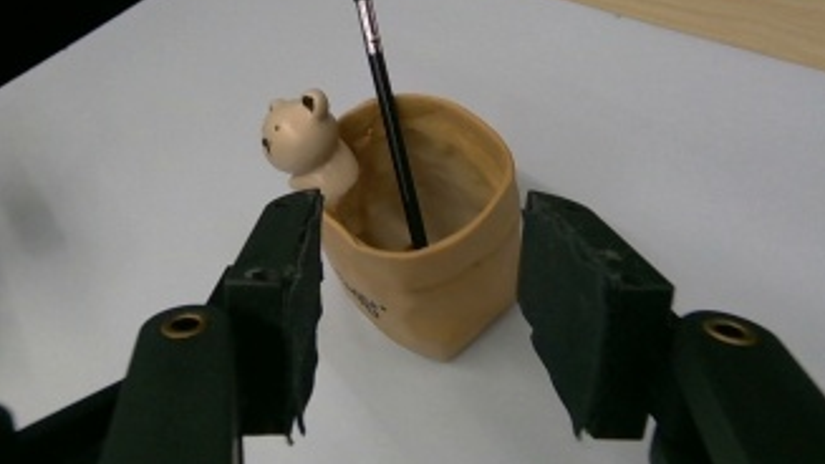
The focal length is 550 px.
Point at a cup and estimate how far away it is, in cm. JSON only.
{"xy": [427, 250], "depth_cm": 16.3}
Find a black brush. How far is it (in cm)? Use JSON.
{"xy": [382, 66], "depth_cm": 19.8}
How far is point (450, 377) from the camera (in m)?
0.214
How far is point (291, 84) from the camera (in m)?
0.371
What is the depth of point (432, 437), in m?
0.202
